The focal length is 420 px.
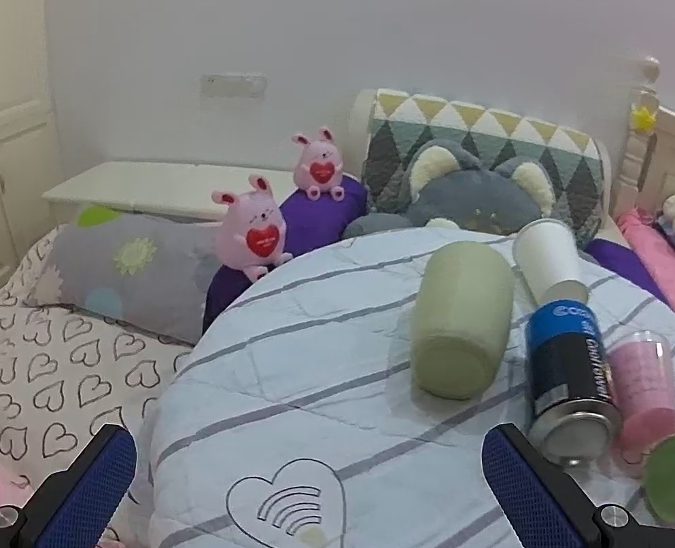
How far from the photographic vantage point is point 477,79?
1083 mm

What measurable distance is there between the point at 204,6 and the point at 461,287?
1.365 metres

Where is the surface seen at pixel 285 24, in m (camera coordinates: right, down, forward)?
(-0.146, -0.786, 1.136)

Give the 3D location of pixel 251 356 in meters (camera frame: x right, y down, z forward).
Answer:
(-0.062, 0.059, 0.293)

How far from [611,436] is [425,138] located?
0.944 m

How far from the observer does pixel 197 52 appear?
1.245 m

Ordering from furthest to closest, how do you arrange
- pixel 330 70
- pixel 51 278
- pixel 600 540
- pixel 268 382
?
pixel 330 70 > pixel 51 278 > pixel 268 382 > pixel 600 540

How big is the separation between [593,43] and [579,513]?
131.5 cm

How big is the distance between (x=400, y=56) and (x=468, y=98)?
23.4 cm

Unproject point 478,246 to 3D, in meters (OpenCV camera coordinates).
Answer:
(0.110, -0.023, 0.313)

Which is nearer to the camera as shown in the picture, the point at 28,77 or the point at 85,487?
the point at 85,487

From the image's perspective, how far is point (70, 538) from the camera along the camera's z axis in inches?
2.39

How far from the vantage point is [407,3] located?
101.9 cm

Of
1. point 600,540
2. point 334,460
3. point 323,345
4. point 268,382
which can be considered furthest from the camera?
point 323,345

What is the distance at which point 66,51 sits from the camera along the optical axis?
4.333 ft

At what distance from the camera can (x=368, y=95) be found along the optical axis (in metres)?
1.111

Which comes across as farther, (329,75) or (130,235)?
(329,75)

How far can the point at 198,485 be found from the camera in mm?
200

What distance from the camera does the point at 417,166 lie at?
3.242 feet

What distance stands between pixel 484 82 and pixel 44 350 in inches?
54.59

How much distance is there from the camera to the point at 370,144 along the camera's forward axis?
107.1cm

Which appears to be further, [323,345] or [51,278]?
[51,278]

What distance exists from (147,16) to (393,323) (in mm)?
1490
